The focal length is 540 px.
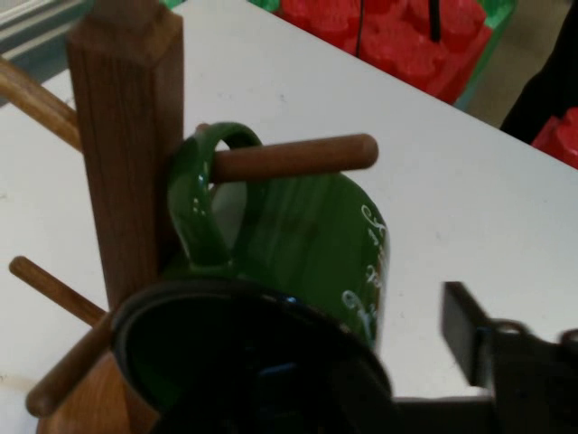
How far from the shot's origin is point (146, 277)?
20.0 cm

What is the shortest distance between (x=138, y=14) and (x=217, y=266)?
0.070 m

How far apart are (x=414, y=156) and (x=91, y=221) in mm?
349

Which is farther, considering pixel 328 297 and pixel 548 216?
pixel 548 216

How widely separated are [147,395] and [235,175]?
8.6 cm

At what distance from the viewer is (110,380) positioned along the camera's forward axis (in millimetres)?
382

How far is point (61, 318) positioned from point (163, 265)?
271 mm

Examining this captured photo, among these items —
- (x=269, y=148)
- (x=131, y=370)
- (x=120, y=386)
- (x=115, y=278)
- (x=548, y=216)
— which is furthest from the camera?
(x=548, y=216)

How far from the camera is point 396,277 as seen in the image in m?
0.504

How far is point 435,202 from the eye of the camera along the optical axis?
57.6cm

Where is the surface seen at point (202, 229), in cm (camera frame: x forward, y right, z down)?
(15.4, -2.4, 0.4)

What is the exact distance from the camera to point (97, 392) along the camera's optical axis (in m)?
0.376

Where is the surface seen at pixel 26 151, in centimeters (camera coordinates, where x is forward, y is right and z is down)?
(52.8, -25.2, -6.2)

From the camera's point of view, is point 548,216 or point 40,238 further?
point 548,216

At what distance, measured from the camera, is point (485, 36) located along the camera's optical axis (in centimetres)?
98.8

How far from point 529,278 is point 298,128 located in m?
0.286

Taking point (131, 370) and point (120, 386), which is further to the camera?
point (120, 386)

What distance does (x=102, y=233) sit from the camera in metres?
0.183

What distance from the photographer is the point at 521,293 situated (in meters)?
0.516

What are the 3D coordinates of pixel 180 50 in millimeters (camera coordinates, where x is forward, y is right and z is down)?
(143, -28, -43)

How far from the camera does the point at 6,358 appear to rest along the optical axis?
1.311 feet

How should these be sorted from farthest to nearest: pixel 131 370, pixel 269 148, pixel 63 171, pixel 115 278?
pixel 63 171 > pixel 115 278 > pixel 131 370 > pixel 269 148

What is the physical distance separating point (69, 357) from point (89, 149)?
0.223 feet
